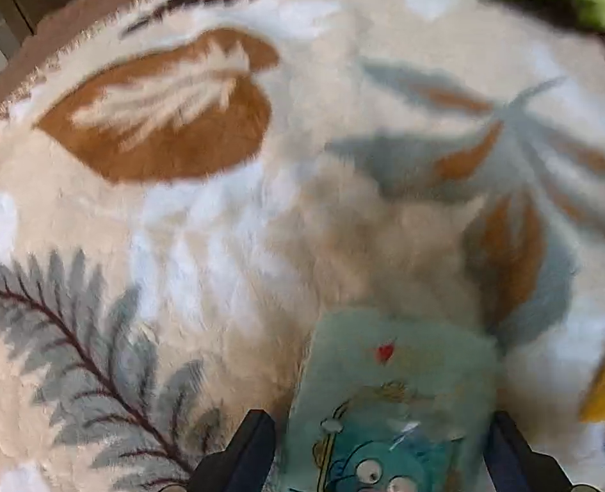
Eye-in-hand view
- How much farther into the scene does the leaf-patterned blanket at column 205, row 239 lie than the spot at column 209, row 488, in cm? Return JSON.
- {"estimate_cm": 7.5}
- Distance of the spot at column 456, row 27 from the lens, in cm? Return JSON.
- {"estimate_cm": 20.4}
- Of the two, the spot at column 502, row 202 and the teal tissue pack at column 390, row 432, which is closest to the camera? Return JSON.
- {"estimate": "teal tissue pack at column 390, row 432"}
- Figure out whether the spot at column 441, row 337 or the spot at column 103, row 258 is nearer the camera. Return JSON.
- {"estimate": "spot at column 441, row 337"}
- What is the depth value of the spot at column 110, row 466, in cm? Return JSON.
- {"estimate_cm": 11.9}
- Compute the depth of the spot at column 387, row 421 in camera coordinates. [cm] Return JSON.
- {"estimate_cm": 9.6}
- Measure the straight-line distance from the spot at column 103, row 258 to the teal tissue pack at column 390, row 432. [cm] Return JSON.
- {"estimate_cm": 13.2}
